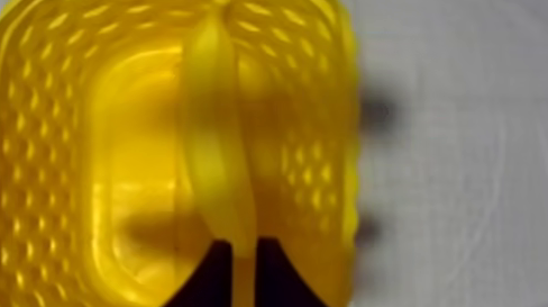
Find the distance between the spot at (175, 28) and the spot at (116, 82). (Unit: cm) About 5.6 centimeters
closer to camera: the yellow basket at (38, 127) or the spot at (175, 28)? The yellow basket at (38, 127)
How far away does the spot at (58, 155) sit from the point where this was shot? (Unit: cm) About 24.5 centimeters
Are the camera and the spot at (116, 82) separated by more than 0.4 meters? No
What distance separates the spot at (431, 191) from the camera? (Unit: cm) About 30.0 centimeters
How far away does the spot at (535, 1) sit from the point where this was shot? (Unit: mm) About 330 millimeters
